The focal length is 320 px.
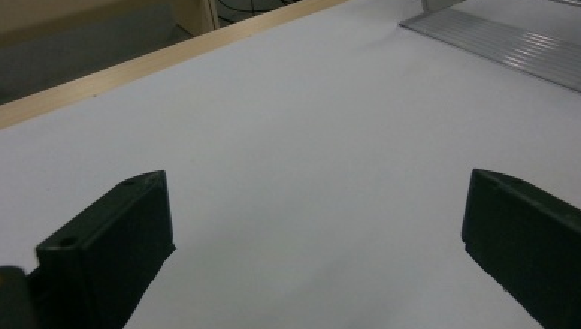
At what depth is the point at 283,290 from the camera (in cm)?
18.8

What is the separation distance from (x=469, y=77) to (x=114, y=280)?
14.76 inches

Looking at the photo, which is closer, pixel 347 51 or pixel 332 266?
pixel 332 266

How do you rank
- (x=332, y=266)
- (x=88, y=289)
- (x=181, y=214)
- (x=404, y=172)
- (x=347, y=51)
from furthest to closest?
(x=347, y=51) → (x=404, y=172) → (x=181, y=214) → (x=332, y=266) → (x=88, y=289)

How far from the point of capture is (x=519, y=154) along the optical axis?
0.261 meters

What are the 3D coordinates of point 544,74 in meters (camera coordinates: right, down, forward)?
(0.263, -0.094, 0.332)

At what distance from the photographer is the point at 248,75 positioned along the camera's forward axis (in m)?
0.356

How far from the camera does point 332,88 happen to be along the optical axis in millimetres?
333

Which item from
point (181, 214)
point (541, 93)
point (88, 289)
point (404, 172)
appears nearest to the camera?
point (88, 289)

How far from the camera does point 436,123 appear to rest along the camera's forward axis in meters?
0.291

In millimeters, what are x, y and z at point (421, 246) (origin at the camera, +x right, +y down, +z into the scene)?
(84, 52, 207)

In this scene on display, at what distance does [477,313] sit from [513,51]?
316 millimetres

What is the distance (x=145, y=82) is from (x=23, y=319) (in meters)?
0.346

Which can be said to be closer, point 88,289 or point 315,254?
point 88,289

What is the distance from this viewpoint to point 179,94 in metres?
0.332

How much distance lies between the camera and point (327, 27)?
434 millimetres

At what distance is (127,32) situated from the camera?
6.679ft

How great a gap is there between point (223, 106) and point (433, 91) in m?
0.212

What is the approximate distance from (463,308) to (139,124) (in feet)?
0.950

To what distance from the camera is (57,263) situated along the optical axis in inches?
2.25

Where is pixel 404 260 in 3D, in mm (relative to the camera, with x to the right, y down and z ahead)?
(70, 59, 200)

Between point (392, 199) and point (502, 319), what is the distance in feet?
0.303

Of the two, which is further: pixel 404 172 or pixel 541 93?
pixel 541 93
